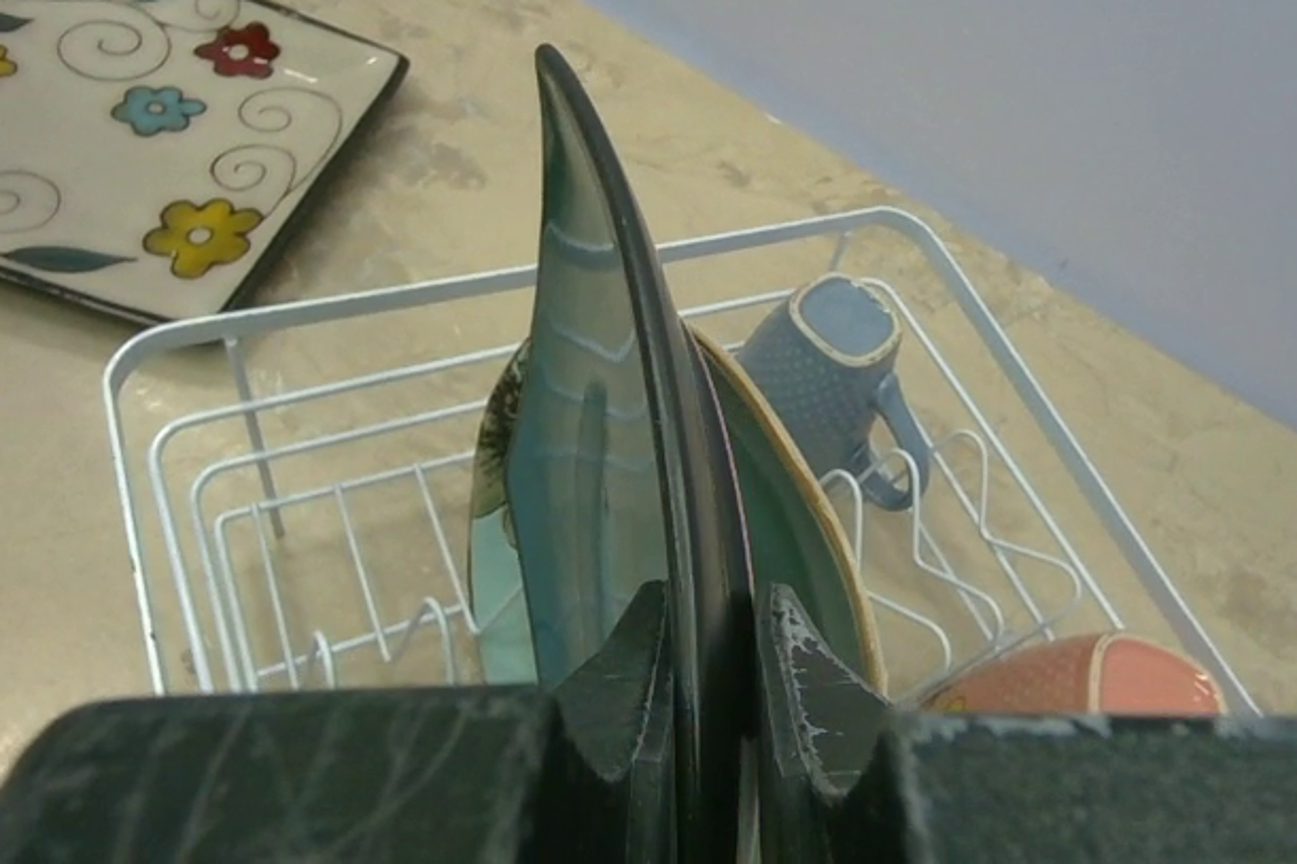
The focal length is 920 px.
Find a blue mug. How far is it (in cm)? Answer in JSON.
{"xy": [818, 355], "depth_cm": 34.5}
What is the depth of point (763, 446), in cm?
18.2
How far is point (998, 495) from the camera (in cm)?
47.3
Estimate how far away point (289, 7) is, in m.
0.529
